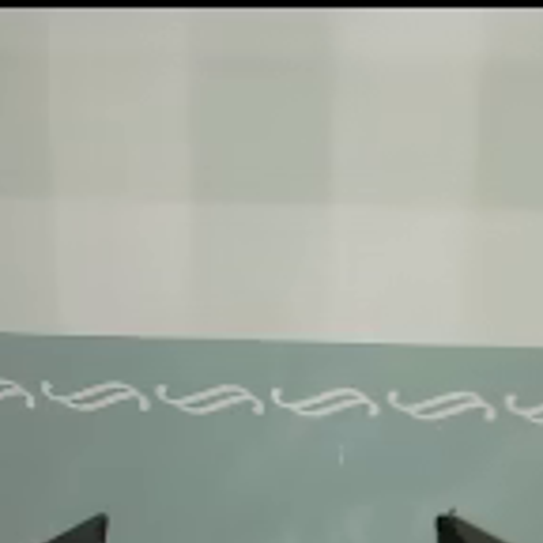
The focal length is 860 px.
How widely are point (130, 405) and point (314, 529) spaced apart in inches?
2.97

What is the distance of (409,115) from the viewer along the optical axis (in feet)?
0.852

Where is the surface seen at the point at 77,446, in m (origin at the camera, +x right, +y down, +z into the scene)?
(-0.065, 0.058, 0.283)

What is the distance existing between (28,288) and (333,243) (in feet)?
0.316

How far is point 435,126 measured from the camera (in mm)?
260

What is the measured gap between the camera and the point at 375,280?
10.59 inches

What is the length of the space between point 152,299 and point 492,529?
136 mm

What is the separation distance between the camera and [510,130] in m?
0.260

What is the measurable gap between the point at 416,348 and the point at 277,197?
6.5 centimetres

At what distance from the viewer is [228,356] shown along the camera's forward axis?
27.6 centimetres

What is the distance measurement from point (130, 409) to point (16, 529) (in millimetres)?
60

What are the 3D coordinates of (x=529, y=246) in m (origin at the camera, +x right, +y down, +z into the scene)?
(0.078, -0.007, 0.266)

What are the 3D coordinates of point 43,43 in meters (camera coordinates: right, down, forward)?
(-0.066, -0.065, 0.258)

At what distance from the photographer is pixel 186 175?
0.866ft

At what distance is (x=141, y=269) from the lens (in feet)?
0.884

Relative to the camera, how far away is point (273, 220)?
26.6 centimetres

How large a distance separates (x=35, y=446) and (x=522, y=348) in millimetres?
162

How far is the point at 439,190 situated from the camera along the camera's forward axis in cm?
26.3
